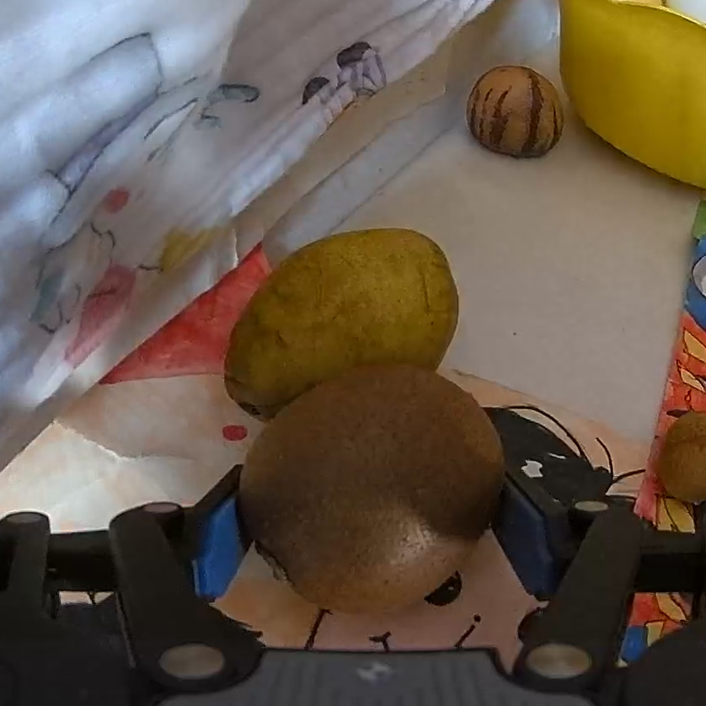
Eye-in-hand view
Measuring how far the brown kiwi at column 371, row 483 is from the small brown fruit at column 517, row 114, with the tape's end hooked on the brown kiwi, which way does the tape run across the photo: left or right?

Right.

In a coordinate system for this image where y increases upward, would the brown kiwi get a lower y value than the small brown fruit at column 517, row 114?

Yes.

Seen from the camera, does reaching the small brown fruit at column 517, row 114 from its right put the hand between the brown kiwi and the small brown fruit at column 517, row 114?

No.

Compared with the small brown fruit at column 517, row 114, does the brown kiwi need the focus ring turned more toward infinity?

No.

